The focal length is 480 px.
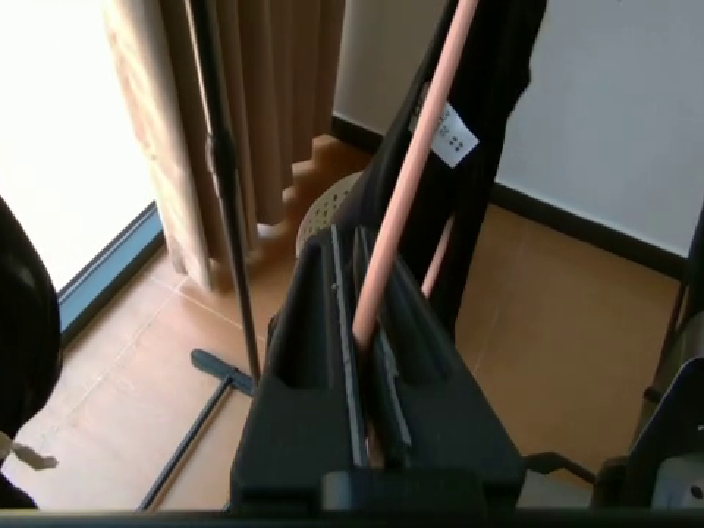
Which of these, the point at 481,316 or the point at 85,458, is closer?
the point at 85,458

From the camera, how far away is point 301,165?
5.699ft

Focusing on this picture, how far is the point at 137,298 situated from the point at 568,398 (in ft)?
4.037

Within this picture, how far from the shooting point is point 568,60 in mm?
1292

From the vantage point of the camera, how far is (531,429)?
4.112 feet

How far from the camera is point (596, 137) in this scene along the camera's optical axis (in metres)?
1.401

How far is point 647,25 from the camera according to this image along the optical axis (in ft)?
3.827

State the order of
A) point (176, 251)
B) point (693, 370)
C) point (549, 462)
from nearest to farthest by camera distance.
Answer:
point (693, 370)
point (549, 462)
point (176, 251)

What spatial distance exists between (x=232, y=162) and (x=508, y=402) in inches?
41.00

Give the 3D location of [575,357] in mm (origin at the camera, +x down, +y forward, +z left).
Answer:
(263, 1390, -626)

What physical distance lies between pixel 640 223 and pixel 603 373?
0.490m

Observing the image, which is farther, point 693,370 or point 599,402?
point 599,402

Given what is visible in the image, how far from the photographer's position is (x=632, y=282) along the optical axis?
1.564m

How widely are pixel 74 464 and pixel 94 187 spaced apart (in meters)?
0.701

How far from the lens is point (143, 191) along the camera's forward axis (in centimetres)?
140.9

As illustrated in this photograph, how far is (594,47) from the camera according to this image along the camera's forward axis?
4.083 ft

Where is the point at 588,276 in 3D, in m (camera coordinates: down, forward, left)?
(0.040, 1.566, -0.744)

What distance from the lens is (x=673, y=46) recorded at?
1171 mm

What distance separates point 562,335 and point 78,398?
134.2 centimetres

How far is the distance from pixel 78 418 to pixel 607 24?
63.88 inches

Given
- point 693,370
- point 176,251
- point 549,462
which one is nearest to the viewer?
point 693,370

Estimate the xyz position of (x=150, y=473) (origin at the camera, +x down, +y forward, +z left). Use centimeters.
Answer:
(49.2, 107.7, 47.5)
